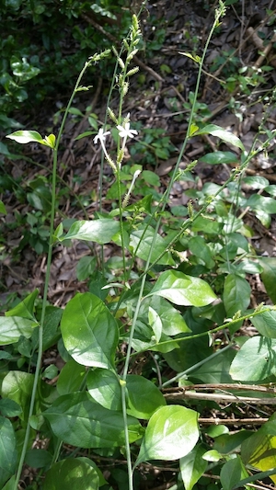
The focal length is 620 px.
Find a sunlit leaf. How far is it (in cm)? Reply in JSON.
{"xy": [183, 289], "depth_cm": 54.9}
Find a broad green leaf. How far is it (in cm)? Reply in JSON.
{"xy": [88, 423], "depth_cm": 52.3}
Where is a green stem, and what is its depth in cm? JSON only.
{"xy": [47, 280], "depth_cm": 55.4}
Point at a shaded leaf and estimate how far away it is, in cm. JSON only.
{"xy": [89, 331], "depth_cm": 52.4}
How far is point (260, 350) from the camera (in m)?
0.55
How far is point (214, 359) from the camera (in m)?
0.65
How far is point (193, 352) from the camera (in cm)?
66.3
